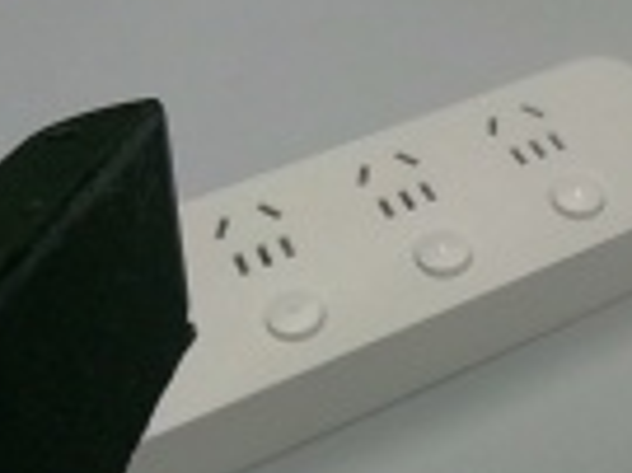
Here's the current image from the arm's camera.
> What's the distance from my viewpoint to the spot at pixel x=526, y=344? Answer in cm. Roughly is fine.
The depth is 28 centimeters.
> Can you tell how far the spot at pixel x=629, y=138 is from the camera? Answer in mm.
288 millimeters or so.
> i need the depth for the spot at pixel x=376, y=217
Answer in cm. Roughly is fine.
Close to 28 centimeters.
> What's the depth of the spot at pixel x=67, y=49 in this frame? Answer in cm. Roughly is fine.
Estimated at 40 centimeters.
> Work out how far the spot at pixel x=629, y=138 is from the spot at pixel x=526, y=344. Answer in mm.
It's about 68 millimeters.
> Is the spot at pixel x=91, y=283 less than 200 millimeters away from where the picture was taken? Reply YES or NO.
YES
